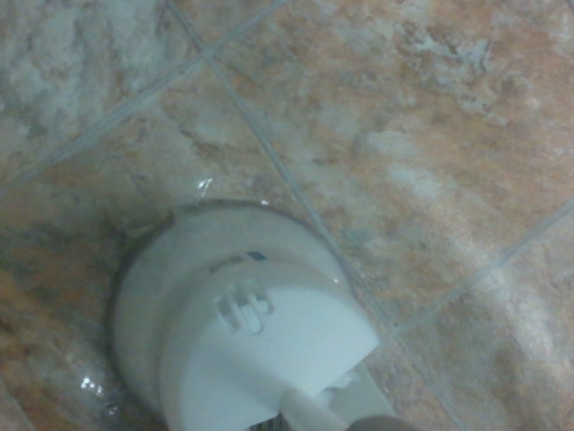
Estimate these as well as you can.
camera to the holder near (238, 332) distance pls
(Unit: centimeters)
I'd estimate 36.4 cm.
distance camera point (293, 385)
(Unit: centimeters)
The depth is 35.4 cm.
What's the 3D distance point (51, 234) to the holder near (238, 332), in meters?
That's roughly 0.190 m.
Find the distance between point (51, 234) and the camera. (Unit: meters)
Maybe 0.514 m.
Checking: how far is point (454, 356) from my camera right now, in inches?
Maybe 22.0 in.
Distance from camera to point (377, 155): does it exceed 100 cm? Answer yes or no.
No.
